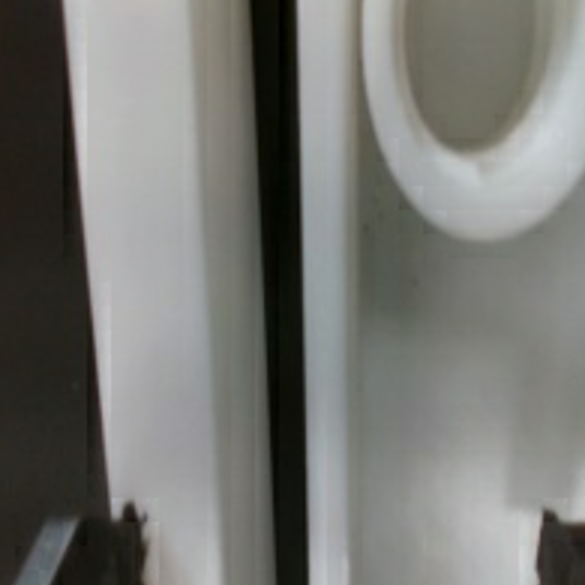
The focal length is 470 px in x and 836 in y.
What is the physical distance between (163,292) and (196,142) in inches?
0.60

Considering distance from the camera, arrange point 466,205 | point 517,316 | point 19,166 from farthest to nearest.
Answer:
point 19,166 → point 517,316 → point 466,205

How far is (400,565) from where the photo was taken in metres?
0.102

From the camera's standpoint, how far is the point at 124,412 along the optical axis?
0.083 meters

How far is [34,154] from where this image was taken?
11.3 centimetres

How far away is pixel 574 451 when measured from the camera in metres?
0.091

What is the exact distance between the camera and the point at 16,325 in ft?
0.396

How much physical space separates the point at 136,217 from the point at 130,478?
2.6cm

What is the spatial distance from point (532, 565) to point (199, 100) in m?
0.083

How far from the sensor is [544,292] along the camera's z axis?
88mm

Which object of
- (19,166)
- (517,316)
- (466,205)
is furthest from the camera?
(19,166)

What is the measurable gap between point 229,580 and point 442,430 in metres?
0.045

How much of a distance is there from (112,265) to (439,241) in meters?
0.059

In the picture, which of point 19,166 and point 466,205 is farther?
point 19,166

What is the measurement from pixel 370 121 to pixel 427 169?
2.7 cm

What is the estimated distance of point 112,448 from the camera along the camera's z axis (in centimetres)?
8.4

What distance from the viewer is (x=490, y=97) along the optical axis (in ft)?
0.283

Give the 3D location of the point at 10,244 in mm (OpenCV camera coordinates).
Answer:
(-68, -7, 118)

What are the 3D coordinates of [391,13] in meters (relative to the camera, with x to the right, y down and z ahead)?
(0.014, -0.022, 0.065)

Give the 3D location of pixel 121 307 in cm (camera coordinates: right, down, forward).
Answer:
(-2.8, 0.1, 8.0)

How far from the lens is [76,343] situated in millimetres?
117

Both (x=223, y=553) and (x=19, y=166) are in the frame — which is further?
(x=19, y=166)
